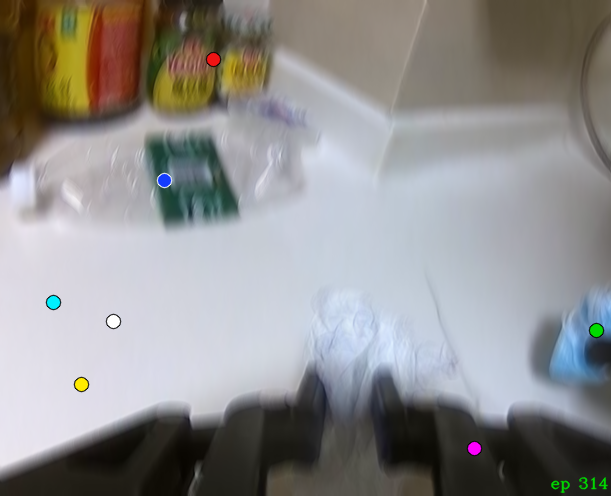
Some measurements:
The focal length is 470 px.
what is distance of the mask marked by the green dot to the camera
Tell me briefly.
The camera is 23 cm from the mask marked by the green dot.
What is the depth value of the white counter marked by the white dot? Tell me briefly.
The white counter marked by the white dot sits about 24 cm away.
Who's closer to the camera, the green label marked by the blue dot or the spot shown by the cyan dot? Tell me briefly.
The spot shown by the cyan dot is closest.
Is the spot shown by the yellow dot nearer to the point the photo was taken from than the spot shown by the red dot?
Yes.
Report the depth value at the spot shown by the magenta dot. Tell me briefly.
Approximately 8 cm.
